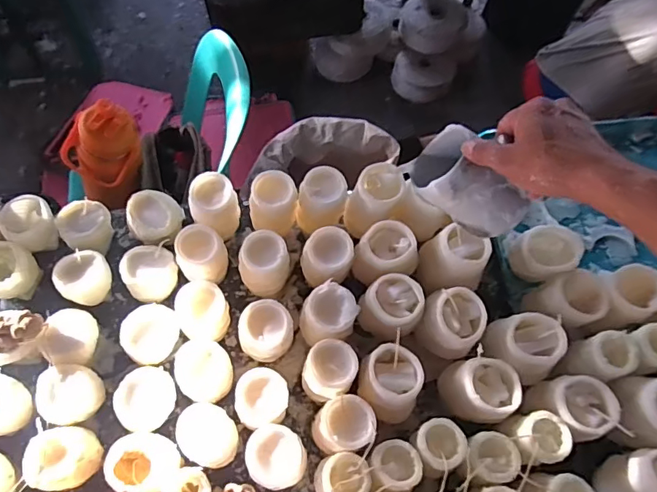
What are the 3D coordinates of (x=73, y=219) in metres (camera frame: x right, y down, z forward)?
(-0.348, -0.036, 0.632)

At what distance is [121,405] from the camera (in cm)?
54.5

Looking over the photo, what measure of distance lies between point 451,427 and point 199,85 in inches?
31.18

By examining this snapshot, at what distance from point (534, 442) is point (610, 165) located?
304mm

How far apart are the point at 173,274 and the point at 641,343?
1.848 feet

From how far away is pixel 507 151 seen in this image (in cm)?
46.7

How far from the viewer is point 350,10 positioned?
154.8 centimetres

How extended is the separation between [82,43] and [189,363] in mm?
1505

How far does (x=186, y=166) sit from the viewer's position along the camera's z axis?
1025mm

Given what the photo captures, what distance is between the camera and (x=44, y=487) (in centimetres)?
49.2

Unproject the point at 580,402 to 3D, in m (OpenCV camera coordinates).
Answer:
(0.274, 0.175, 0.576)

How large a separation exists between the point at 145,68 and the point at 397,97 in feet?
2.961

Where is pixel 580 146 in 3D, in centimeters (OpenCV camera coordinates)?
(20.2, -8.1, 43.4)

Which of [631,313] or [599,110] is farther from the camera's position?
[599,110]

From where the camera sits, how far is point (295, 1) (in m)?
1.488

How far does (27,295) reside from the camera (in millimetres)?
633

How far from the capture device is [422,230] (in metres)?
0.687

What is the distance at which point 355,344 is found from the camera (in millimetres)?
664

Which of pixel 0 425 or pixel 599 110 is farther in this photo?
pixel 599 110

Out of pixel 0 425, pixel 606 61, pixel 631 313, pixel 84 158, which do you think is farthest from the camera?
pixel 606 61

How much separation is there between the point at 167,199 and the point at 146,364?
23.1 centimetres

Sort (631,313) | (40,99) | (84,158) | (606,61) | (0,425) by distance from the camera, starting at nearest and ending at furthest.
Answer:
(0,425) < (631,313) < (84,158) < (606,61) < (40,99)
